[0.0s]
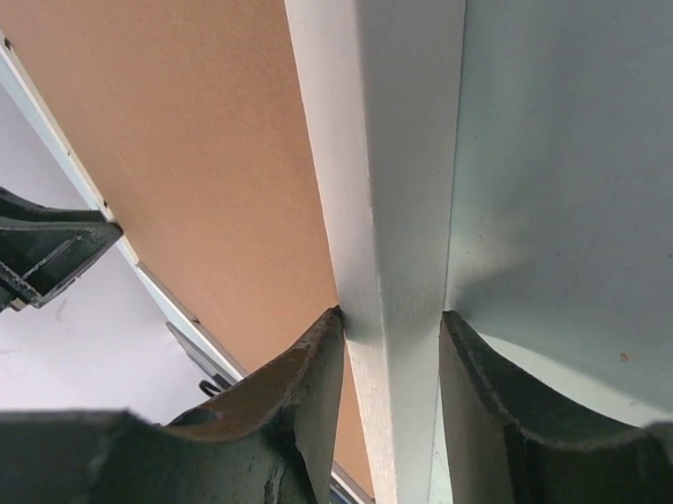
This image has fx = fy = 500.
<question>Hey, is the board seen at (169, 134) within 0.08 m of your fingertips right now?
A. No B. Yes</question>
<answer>A</answer>
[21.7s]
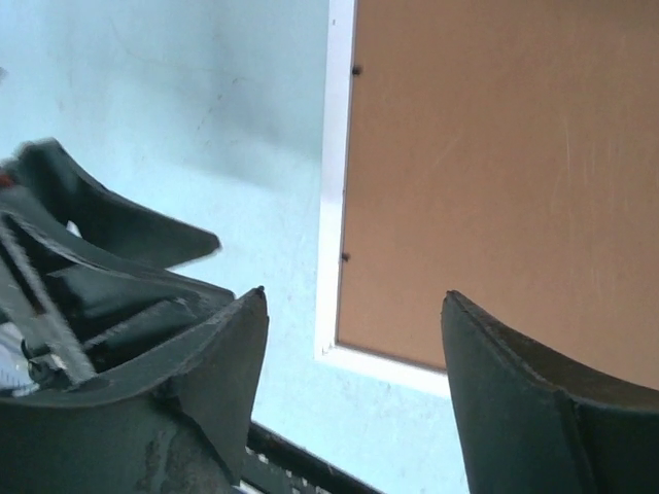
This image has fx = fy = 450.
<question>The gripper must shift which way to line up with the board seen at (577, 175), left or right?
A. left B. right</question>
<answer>B</answer>
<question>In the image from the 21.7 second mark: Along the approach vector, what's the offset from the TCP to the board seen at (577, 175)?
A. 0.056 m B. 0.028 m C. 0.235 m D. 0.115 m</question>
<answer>D</answer>
